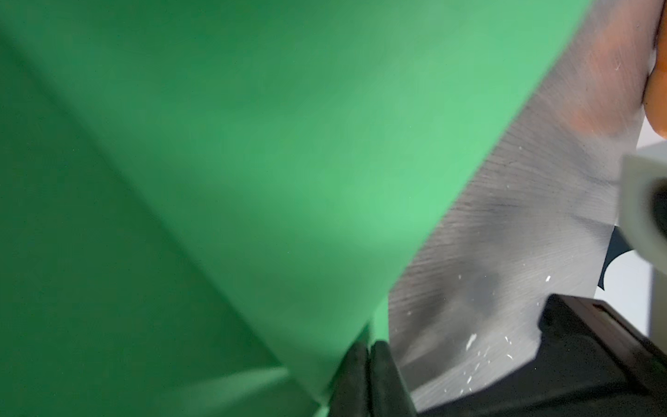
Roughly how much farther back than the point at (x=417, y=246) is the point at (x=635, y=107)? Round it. approximately 26 cm
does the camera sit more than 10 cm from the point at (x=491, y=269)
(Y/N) Y
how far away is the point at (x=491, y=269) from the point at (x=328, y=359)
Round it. approximately 11 cm
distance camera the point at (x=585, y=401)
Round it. approximately 9 cm
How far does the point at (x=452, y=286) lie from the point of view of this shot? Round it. approximately 13 cm
